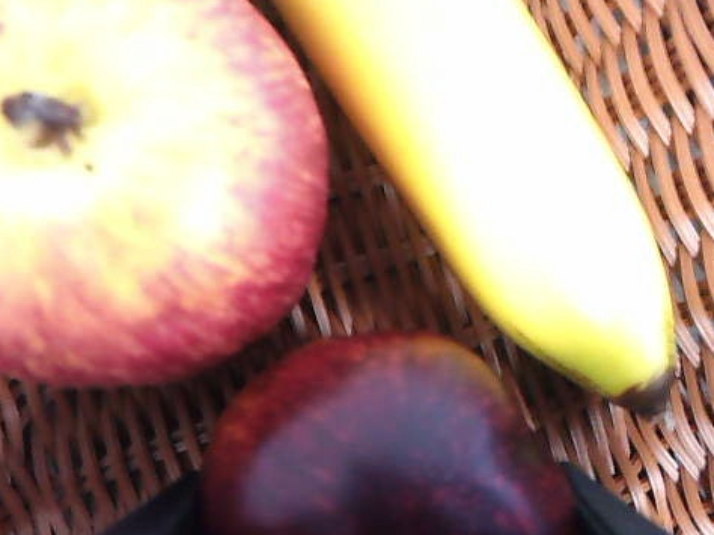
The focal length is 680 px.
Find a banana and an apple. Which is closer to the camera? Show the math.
Banana: pixel (427, 48), depth ≈ 11.9 cm
Apple: pixel (390, 525), depth ≈ 8.9 cm
Comparison: 8.9 < 11.9
Answer: apple
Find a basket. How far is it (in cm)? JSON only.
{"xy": [708, 64], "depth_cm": 12.2}
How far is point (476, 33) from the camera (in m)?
0.119
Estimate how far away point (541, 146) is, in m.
0.118
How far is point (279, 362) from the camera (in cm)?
11.1
